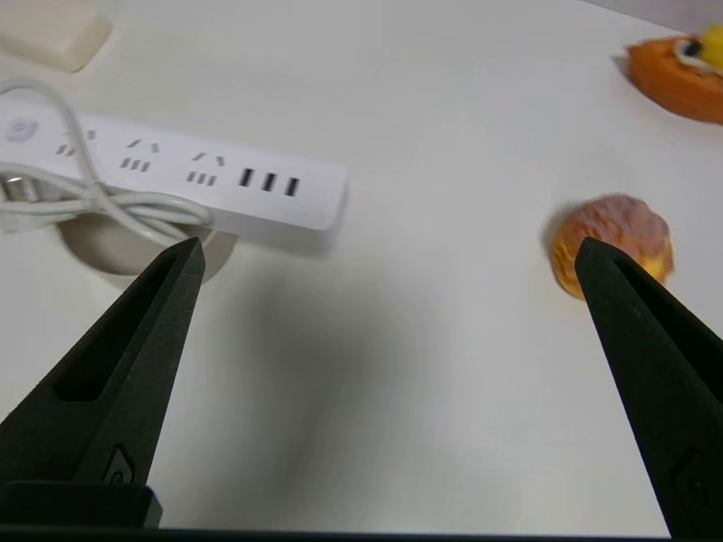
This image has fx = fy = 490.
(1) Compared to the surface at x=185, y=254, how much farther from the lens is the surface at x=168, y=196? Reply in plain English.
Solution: The surface at x=168, y=196 is farther from the camera than the surface at x=185, y=254 by 6.3 inches.
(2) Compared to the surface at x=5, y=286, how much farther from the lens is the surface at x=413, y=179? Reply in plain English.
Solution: The surface at x=413, y=179 is farther from the camera than the surface at x=5, y=286 by 3.1 inches.
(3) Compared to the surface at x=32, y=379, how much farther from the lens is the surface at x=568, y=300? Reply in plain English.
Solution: The surface at x=568, y=300 is farther from the camera than the surface at x=32, y=379 by 2.6 inches.
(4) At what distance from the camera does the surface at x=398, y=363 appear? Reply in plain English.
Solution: Seen from the camera, the surface at x=398, y=363 lies at a depth of 13.3 inches.
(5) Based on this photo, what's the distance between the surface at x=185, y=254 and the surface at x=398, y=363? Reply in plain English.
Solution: Straight-line distance, the surface at x=185, y=254 to the surface at x=398, y=363: 9.5 inches.
